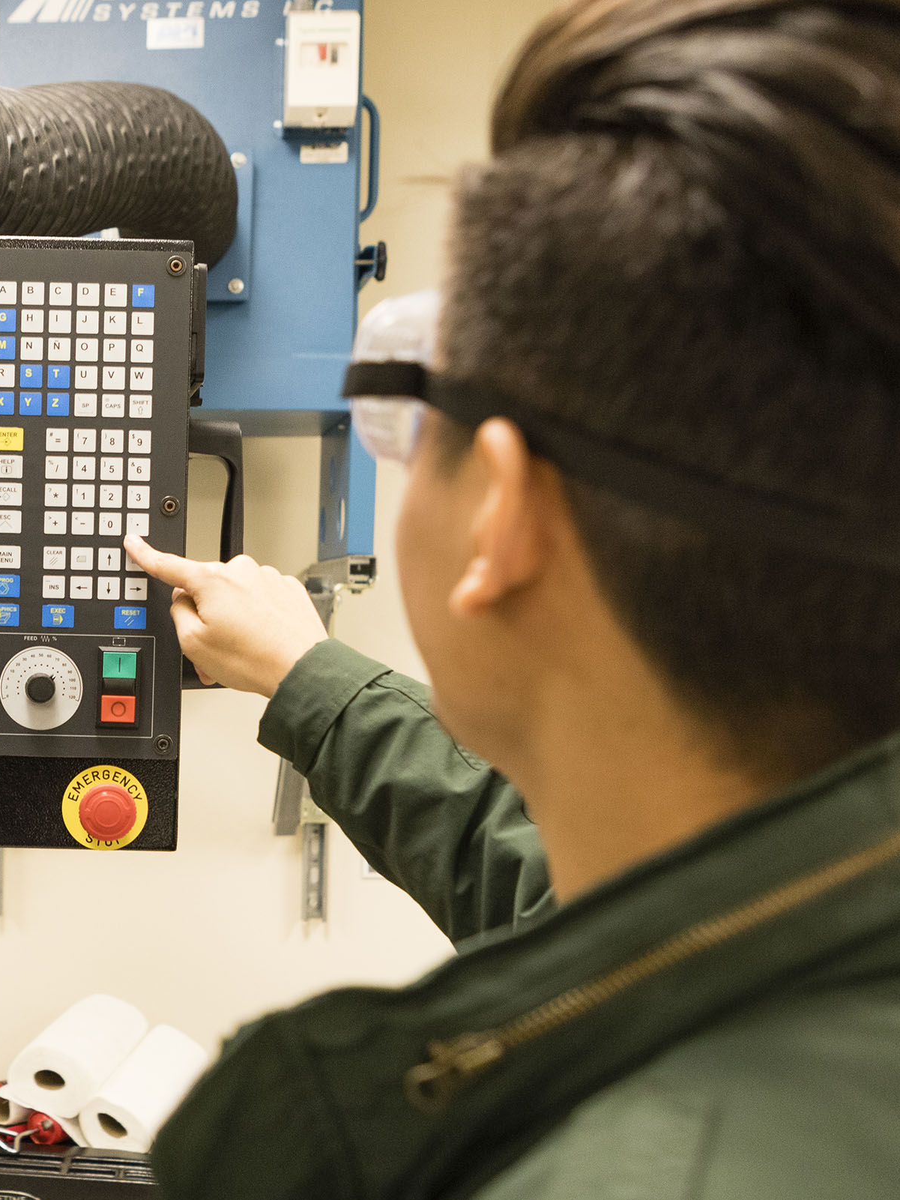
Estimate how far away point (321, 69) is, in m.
1.54
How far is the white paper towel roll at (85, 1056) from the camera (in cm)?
179.2
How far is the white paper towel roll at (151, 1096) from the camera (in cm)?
179.9
